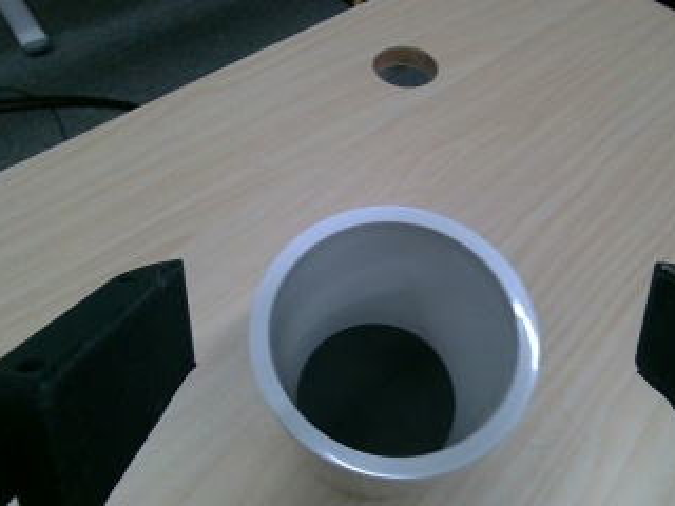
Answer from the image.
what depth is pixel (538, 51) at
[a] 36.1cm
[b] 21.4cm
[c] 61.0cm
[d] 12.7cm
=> a
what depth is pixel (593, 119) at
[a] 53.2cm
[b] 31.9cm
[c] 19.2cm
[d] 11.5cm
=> b
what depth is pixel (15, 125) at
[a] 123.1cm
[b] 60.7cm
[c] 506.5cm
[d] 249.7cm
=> a
